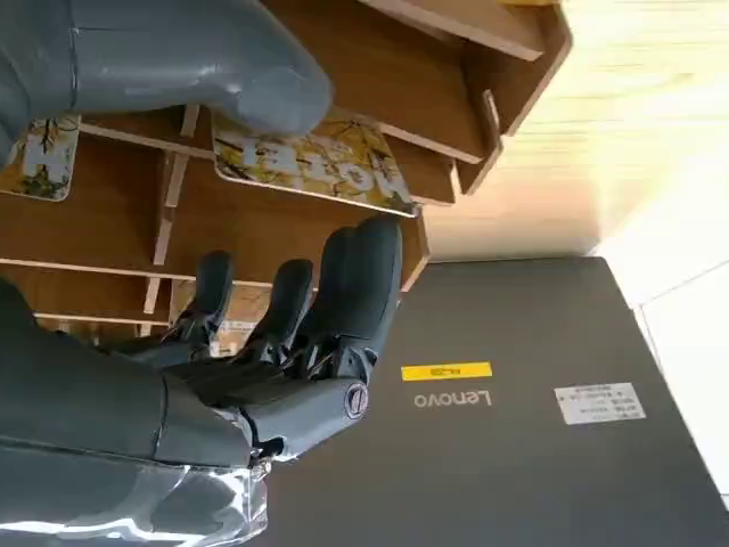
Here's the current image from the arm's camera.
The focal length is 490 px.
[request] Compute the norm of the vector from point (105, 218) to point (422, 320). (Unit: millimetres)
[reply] 301 millimetres
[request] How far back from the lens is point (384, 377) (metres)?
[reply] 0.396 metres
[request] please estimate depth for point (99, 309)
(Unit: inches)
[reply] 7.1 inches
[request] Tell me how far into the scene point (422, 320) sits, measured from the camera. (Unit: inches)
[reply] 16.8 inches
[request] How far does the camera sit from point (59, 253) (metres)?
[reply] 0.158 metres
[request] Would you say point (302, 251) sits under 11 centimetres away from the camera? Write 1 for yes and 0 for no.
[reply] 0
